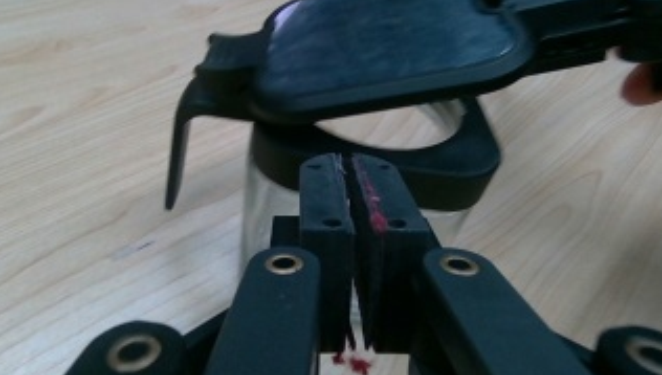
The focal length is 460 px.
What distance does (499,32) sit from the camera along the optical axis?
0.388ft

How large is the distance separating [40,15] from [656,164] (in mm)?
425

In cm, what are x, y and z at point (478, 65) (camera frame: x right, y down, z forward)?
(3.6, -3.0, 11.3)

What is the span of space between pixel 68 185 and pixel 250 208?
10.6cm

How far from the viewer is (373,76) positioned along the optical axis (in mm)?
117

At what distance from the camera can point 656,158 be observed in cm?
30.8

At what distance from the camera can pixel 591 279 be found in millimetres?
219

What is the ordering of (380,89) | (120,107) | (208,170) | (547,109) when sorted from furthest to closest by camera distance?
1. (547,109)
2. (120,107)
3. (208,170)
4. (380,89)

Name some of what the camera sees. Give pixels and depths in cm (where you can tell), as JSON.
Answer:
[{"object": "small clear glass jar", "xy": [258, 200]}, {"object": "pale wooden table", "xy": [13, 124], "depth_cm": 22.0}]

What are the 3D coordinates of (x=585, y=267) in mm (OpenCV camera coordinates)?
(120, 37, 224)

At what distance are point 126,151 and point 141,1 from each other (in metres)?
0.184

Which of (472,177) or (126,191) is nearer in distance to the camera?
(472,177)

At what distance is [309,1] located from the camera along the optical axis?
0.141 metres

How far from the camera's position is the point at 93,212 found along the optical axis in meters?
0.192

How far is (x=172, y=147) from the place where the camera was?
152 millimetres

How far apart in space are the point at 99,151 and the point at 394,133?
0.164m

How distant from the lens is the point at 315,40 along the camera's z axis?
0.129 meters

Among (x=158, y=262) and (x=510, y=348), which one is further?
(x=158, y=262)
